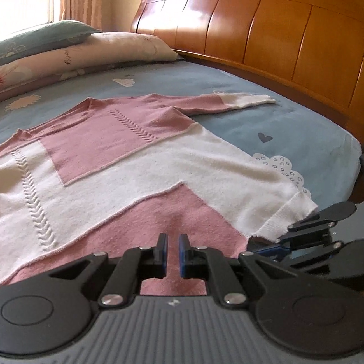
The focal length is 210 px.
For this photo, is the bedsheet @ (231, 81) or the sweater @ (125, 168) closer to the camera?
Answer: sweater
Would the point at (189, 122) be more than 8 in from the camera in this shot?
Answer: Yes
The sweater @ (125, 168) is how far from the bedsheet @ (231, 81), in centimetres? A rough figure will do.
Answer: 68
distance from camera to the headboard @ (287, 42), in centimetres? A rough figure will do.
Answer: 62
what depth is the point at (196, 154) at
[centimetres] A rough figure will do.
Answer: 34
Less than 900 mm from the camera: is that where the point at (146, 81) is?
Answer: Yes
